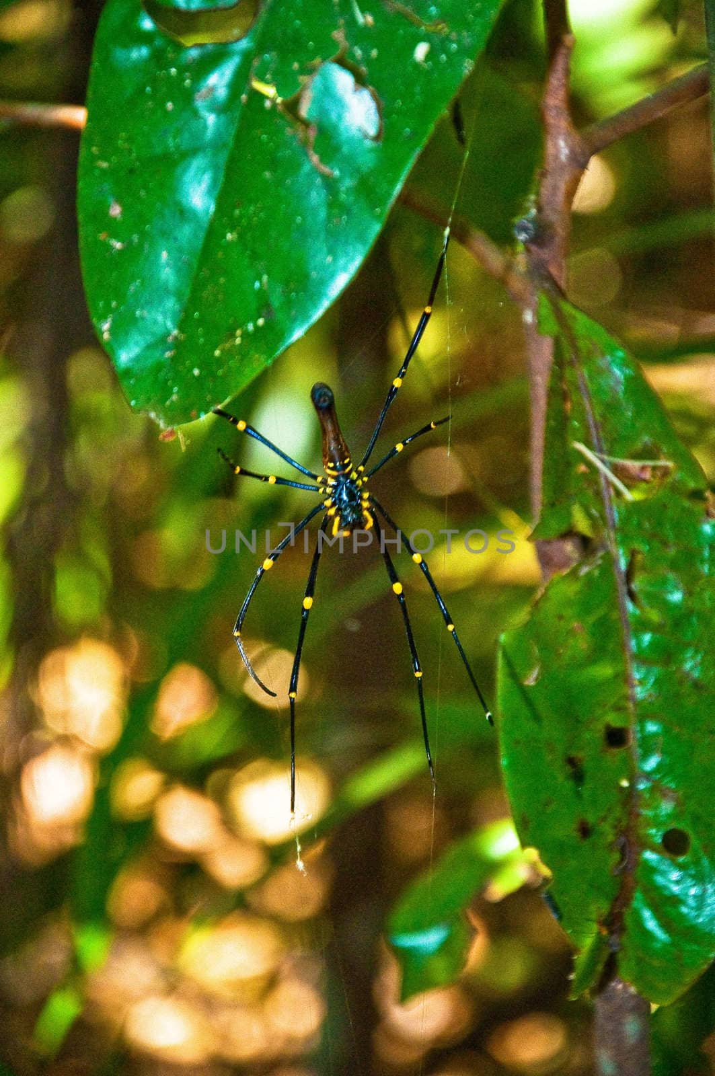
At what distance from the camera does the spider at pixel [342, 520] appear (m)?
0.304 m
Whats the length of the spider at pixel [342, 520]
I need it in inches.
6.1 in
